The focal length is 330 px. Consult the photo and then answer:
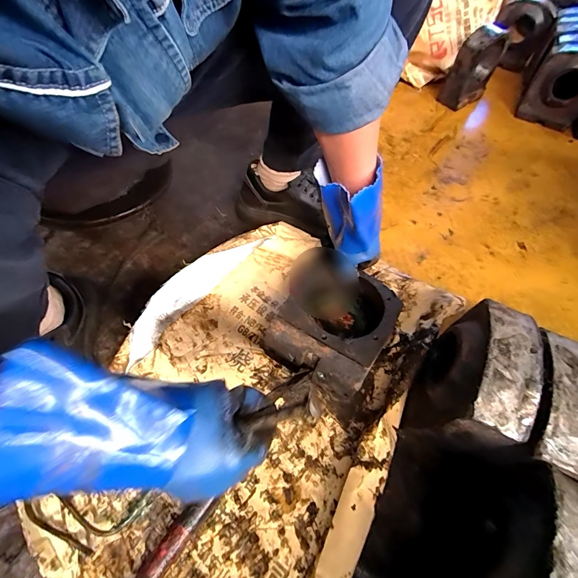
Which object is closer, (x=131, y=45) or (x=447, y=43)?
(x=131, y=45)

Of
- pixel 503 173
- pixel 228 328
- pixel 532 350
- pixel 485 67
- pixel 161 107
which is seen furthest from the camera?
pixel 485 67

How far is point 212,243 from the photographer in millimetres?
635

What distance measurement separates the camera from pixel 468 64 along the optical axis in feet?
2.79

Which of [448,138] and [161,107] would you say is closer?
[161,107]

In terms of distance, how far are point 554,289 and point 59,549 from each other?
0.86m

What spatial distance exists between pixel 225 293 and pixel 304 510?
331 millimetres

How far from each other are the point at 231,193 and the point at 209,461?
0.60m

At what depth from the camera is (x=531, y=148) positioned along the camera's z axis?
89.4 cm

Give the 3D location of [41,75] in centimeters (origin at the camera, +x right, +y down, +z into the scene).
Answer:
(-11.7, -10.0, 15.4)

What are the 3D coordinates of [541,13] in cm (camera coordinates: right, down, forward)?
(78.0, -84.9, 100.7)

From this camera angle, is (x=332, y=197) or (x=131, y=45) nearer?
(x=131, y=45)

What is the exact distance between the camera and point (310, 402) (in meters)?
0.48

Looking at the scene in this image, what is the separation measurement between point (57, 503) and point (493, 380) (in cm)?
52.0

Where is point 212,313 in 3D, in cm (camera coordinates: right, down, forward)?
(-12.7, 4.0, 54.1)

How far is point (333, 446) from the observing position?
451 mm

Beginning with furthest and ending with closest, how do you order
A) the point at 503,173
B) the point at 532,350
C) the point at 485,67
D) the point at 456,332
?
1. the point at 485,67
2. the point at 503,173
3. the point at 456,332
4. the point at 532,350

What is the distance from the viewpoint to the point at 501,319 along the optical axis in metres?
0.37

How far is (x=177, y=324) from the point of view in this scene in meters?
0.52

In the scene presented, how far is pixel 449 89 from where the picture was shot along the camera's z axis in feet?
3.07

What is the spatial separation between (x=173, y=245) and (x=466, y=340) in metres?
0.51

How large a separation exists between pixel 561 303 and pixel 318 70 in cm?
61.6

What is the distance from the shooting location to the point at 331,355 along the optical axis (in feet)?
1.43
